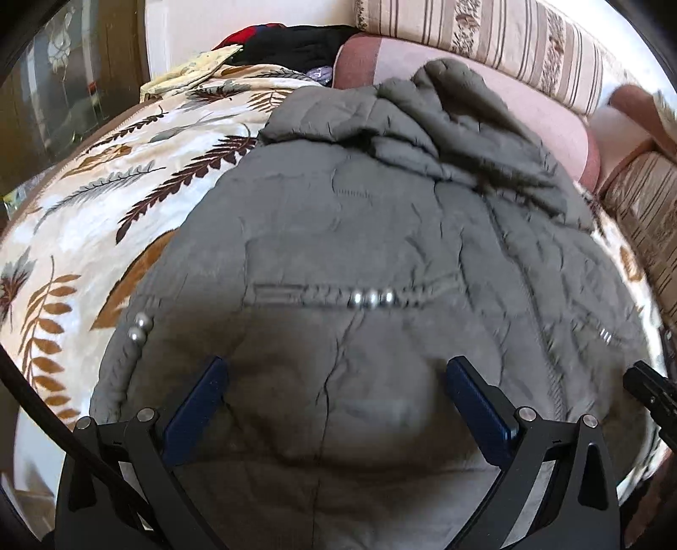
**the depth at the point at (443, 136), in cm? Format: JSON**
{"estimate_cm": 21.7}

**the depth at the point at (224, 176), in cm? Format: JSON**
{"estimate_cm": 19.4}

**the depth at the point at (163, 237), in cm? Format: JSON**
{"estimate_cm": 17.5}

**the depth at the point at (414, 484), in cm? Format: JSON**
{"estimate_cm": 8.6}

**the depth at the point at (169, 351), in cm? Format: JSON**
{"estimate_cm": 10.9}

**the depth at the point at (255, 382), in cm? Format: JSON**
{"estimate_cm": 11.0}

